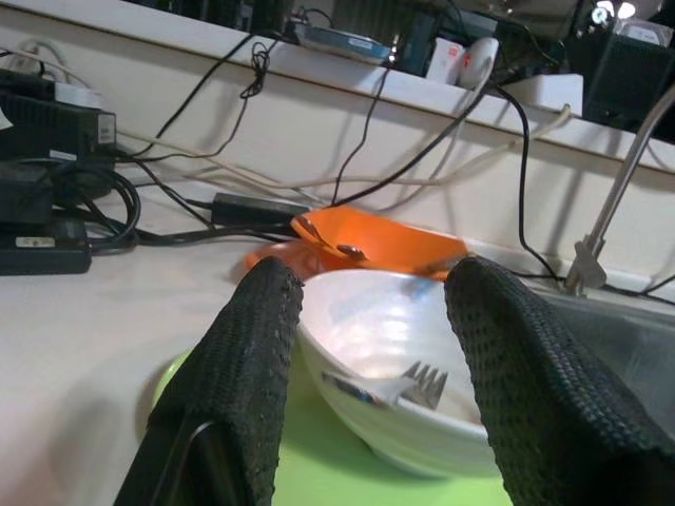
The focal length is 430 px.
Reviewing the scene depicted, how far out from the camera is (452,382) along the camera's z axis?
10.90 inches

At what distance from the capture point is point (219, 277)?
15.92 inches

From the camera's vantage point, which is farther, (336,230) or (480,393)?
(336,230)

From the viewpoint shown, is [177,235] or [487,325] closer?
[487,325]

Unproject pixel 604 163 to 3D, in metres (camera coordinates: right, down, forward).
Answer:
(0.397, -0.139, 0.638)

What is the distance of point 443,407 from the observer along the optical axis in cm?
26.0

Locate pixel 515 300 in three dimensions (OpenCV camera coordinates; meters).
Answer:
(0.032, 0.008, 0.078)

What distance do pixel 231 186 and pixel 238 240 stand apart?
13.1 cm

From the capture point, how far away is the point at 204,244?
476 mm

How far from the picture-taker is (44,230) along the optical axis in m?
0.347

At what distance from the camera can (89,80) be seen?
1.885 ft

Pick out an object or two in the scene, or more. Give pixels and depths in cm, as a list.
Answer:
- white bowl (400, 357): 28.5 cm

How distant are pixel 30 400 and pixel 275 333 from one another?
208 millimetres

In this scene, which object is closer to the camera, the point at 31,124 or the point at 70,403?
the point at 70,403

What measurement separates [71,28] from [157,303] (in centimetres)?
45.4

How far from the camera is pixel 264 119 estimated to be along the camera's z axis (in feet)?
1.928

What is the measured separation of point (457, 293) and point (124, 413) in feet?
0.647

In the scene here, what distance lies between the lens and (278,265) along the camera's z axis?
0.101 metres
